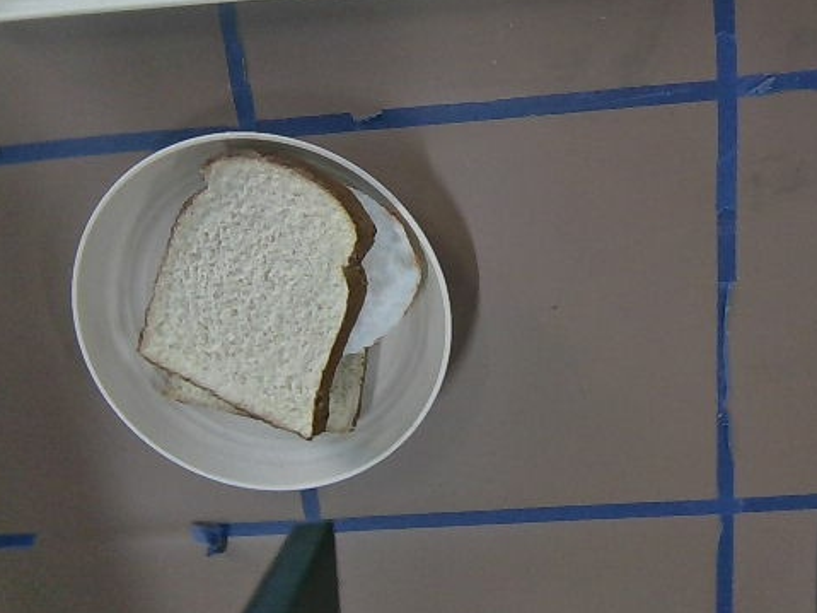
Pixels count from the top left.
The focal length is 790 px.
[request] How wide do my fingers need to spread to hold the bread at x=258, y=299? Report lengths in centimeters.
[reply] 10.2 centimeters wide.
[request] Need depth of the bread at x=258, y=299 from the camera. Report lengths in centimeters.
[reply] Close to 38.9 centimeters.
